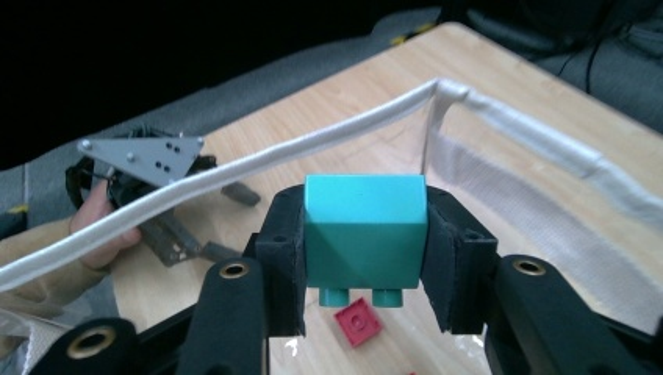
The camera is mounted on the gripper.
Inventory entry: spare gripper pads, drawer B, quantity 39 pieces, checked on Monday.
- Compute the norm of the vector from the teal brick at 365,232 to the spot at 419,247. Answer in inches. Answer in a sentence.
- It comes to 0.6 in.
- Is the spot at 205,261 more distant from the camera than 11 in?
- yep
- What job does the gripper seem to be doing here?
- Picking up toy bricks
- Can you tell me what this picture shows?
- A black gripper holds a teal toy brick above a white-rimmed mesh container on a wooden table, with a red piece below and a person's hand on another device at the left.
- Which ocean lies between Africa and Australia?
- The Indian Ocean lies between Africa and Australia.
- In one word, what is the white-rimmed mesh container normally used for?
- Storage
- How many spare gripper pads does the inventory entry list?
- 39 pieces
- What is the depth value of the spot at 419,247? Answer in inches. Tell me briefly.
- Looks like 3.3 in.
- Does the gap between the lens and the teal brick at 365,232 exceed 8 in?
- nope
